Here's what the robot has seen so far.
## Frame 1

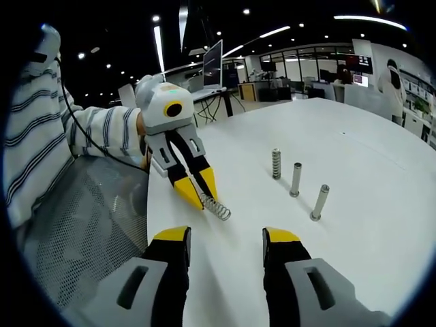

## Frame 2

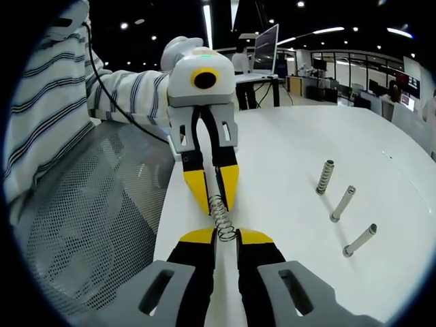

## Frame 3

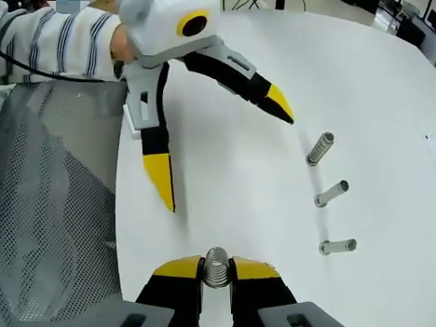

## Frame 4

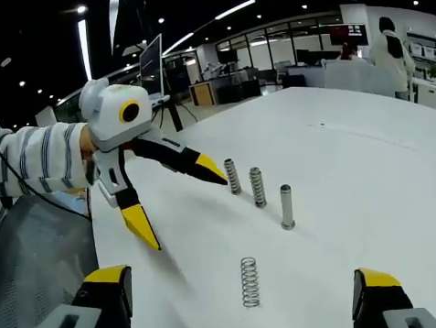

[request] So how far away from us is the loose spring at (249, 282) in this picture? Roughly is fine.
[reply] 17 centimetres
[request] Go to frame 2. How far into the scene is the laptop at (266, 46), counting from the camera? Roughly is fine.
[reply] 48 centimetres
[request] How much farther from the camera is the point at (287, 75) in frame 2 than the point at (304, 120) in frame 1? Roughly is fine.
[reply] 386 centimetres
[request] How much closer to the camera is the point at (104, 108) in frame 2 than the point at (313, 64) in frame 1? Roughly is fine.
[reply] 324 centimetres
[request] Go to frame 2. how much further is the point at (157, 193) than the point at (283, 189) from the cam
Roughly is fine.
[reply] 5 centimetres
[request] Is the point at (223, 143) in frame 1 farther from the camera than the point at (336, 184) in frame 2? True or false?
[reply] true
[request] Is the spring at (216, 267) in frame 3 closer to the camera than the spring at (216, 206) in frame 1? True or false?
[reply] true
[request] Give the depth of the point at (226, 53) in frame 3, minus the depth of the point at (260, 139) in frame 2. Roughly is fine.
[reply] -17 centimetres
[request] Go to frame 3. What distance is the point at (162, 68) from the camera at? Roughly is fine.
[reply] 16 centimetres
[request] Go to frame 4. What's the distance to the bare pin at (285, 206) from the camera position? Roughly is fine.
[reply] 20 centimetres
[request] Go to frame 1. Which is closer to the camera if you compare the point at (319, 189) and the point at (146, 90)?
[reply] the point at (146, 90)
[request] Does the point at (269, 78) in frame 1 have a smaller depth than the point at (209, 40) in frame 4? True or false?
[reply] true
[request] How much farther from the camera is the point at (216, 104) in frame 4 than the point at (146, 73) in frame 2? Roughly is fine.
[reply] 464 centimetres
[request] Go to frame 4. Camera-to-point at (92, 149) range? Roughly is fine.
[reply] 22 centimetres
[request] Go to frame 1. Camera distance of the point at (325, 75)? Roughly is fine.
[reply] 323 centimetres
